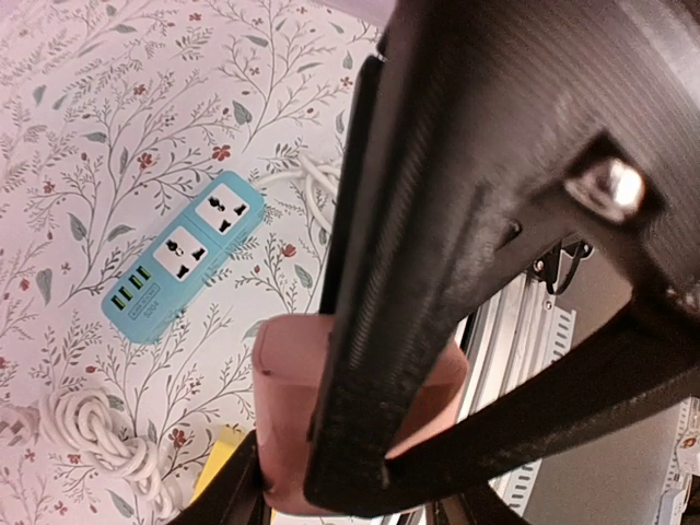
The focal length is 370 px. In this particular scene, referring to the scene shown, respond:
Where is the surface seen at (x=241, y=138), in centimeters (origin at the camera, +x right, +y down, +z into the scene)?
(-10.3, -11.5, 34.1)

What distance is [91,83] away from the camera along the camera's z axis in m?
0.315

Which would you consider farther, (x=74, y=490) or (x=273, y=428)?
(x=74, y=490)

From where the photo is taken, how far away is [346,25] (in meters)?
0.416

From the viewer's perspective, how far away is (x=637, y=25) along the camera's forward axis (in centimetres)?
2.7

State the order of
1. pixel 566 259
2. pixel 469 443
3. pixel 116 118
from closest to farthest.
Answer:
pixel 469 443
pixel 116 118
pixel 566 259

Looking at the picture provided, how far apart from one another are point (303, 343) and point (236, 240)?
24.3cm

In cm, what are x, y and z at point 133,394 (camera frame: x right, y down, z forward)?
(-17.7, 11.4, 26.1)

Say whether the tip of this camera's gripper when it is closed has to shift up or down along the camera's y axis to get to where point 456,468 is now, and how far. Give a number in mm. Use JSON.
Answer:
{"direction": "up", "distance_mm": 22}

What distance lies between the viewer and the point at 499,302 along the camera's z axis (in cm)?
36.5

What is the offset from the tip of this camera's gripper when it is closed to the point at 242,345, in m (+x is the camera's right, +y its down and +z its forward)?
(-0.087, 0.021, 0.202)

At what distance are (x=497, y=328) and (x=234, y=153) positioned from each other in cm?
31.3

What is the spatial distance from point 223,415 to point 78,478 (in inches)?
6.09

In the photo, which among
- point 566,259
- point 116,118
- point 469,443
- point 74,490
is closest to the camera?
point 469,443

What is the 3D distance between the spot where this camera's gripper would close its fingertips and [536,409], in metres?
0.064

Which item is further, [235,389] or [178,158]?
[178,158]

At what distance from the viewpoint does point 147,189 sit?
12.04 inches

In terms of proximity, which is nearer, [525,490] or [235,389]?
[235,389]

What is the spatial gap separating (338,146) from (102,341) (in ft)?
0.946

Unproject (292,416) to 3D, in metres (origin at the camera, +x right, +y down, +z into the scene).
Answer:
(-0.010, 0.029, 0.062)

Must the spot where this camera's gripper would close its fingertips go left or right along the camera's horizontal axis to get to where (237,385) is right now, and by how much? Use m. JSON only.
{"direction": "left", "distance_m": 0.090}

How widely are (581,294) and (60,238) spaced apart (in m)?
0.569

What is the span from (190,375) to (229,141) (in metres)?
0.218

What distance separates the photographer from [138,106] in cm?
32.3

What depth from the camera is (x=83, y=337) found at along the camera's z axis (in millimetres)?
260

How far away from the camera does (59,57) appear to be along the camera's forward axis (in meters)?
0.311

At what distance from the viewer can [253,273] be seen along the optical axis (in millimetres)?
312
